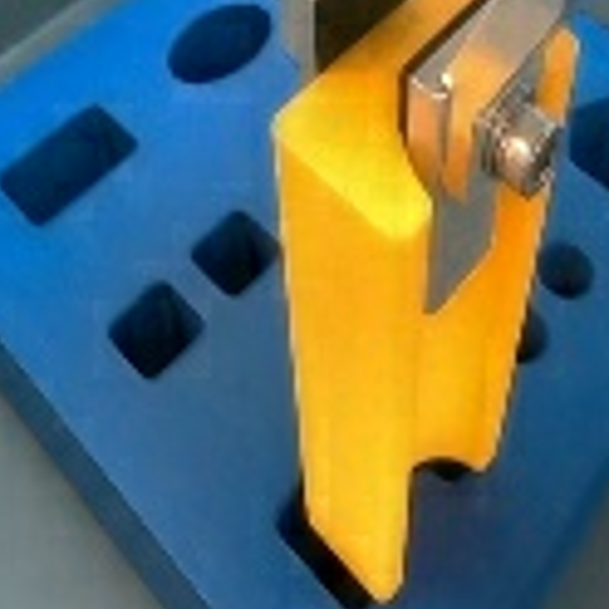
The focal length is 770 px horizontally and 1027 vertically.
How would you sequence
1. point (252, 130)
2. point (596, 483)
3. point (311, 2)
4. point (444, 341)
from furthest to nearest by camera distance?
point (252, 130) > point (596, 483) > point (444, 341) > point (311, 2)

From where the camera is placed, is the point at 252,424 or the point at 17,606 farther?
the point at 17,606

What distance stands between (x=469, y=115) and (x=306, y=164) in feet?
0.084

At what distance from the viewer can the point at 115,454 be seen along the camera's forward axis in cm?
21.3

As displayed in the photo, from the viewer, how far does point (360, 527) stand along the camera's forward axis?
16.9 cm

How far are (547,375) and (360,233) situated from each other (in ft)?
0.402

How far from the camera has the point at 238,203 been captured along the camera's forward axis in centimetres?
26.0

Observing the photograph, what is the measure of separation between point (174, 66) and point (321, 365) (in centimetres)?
18.6

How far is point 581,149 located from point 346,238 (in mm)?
200

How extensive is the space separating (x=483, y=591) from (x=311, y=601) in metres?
0.043

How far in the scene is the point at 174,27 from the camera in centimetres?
31.1

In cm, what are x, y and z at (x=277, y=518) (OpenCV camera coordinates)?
(-0.7, 4.3, 20.1)

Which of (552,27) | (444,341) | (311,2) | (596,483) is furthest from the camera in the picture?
(596,483)

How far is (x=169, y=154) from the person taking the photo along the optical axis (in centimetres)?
27.4

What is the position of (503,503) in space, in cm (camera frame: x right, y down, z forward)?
(5.3, 4.0, 20.0)

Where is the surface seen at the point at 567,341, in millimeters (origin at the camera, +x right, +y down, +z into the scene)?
(79, 8, 226)

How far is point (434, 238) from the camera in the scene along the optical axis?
4.93 inches

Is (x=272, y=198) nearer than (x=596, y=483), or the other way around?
(x=596, y=483)

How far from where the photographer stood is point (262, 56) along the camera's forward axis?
0.299 m

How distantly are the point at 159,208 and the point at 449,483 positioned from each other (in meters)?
0.120

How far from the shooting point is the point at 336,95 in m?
0.126

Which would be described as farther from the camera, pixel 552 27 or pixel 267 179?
pixel 267 179

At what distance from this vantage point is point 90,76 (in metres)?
0.298
